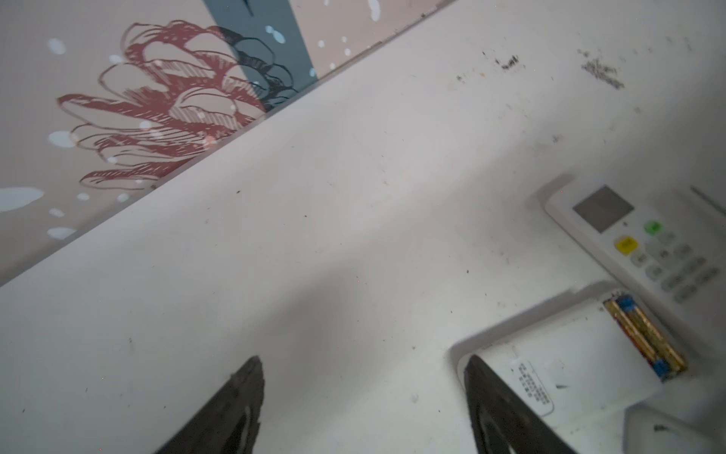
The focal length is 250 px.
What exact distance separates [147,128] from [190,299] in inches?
7.90

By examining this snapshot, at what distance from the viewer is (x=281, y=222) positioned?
253 mm

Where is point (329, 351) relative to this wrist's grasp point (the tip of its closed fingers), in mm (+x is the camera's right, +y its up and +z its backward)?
(-24, -43, -103)

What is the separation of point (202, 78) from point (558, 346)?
40.9 cm

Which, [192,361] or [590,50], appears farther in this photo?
[590,50]

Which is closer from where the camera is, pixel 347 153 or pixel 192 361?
pixel 192 361

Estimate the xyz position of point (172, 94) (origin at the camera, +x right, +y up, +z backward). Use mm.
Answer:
(-214, 135, -289)

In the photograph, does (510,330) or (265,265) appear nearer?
(510,330)

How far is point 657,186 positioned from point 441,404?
249mm

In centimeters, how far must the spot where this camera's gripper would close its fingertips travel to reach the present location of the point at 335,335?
11.4

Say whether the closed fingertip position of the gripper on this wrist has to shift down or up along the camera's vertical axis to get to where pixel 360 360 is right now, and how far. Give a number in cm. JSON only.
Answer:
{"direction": "down", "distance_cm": 4.7}

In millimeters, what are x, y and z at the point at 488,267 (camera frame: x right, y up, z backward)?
(103, -35, -207)

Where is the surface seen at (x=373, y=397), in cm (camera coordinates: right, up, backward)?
(0.9, -11.6, -18.0)

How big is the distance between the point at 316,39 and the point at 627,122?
1.178ft

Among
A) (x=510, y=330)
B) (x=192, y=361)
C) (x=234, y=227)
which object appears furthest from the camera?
(x=234, y=227)

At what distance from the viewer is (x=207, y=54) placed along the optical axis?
0.936 feet

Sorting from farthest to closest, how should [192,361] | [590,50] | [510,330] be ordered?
[590,50], [192,361], [510,330]

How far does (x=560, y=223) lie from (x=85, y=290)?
444 millimetres

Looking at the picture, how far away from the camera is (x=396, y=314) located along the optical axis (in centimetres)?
20.1

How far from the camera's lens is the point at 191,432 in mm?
62

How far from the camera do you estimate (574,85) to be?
0.275 metres

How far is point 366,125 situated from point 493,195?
15.3cm

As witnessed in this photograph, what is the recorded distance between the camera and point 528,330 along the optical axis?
0.173 meters

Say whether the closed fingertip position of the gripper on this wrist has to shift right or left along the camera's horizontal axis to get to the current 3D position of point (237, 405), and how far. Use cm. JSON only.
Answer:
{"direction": "left", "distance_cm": 3.6}

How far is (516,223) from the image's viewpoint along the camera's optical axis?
0.220m

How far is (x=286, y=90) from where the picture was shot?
1.178 feet

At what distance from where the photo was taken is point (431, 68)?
319 mm
